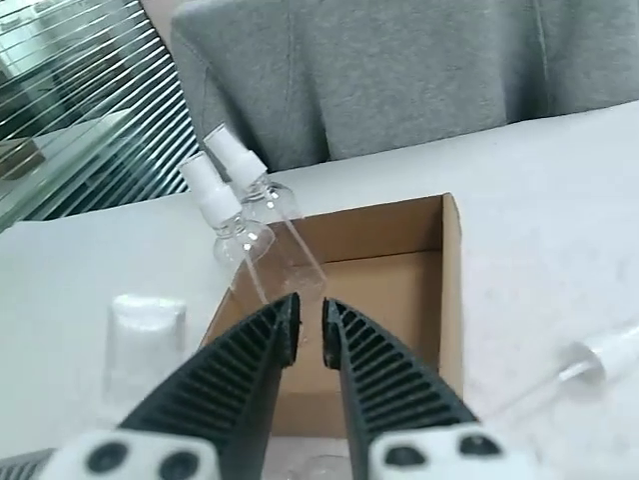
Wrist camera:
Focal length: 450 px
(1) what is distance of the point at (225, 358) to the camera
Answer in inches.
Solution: 4.1in
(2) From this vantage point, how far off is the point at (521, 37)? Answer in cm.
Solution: 44.4cm
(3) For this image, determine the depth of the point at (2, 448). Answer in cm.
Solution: 34.4cm
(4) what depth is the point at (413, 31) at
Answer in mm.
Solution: 435mm
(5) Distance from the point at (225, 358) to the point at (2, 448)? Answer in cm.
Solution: 35.6cm
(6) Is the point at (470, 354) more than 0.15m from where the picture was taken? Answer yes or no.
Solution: yes
